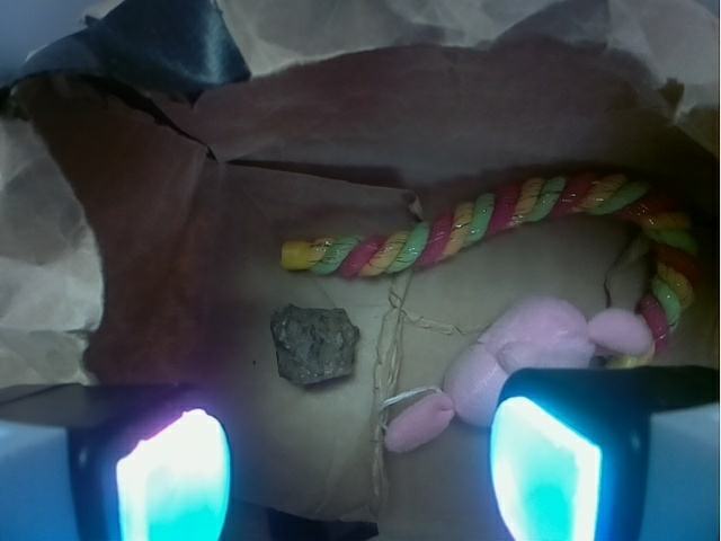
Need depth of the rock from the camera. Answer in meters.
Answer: 0.146
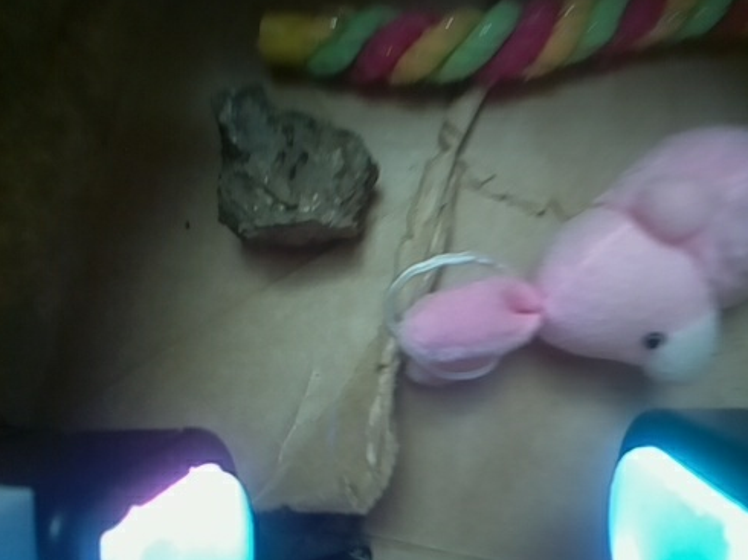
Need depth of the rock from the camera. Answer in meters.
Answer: 0.107
